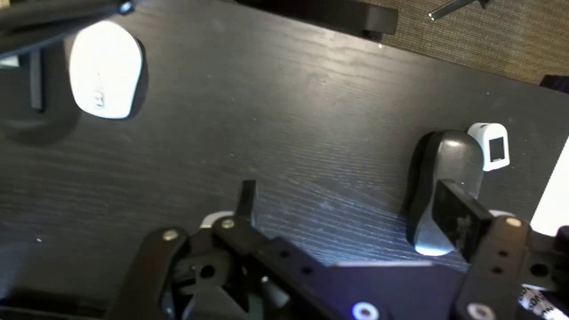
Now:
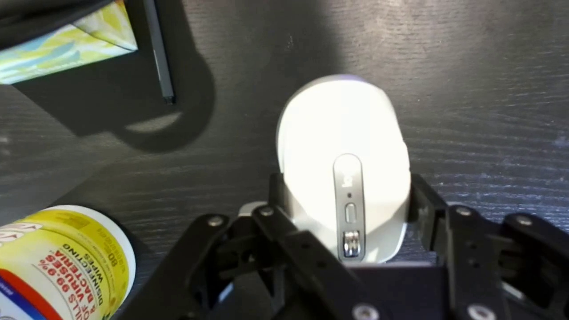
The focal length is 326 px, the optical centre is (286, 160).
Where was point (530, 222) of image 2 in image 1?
on the gripper
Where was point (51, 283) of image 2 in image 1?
out of view
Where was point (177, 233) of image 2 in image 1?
[24, 209]
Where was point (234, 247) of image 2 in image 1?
on the gripper
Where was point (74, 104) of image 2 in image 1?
out of view
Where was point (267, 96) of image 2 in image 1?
[120, 125]
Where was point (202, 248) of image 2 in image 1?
on the gripper
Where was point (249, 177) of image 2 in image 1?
[93, 180]
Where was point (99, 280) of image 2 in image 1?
out of view
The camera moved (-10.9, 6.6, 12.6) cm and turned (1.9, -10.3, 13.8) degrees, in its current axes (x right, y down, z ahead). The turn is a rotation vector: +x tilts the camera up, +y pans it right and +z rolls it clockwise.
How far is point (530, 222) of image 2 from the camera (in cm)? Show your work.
Same point in image 1: it moves with the camera, so can't triangulate
Depth ≈ 11.5 cm
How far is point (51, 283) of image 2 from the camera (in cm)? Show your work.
Same point in image 1: out of view, so can't triangulate
Depth ≈ 19.9 cm
